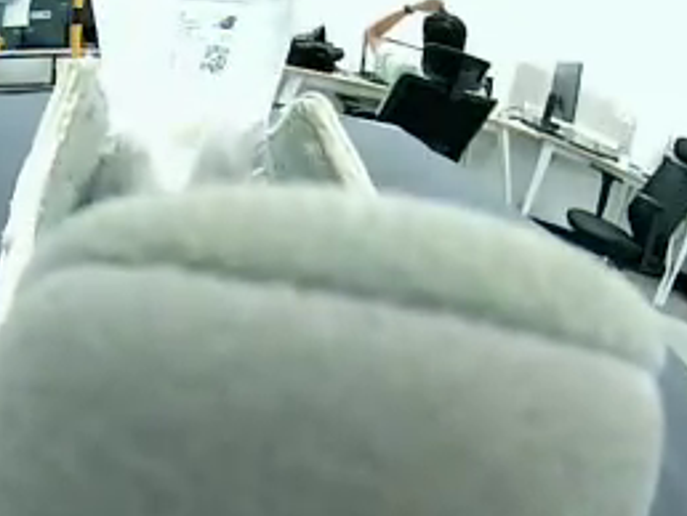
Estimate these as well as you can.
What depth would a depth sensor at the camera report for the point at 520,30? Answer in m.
around 3.20 m
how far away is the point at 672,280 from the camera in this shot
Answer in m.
around 3.44 m
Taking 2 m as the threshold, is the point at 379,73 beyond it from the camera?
yes
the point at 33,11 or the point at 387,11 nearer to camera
the point at 33,11
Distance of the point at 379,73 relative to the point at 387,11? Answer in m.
around 0.47 m
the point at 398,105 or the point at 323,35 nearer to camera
the point at 398,105
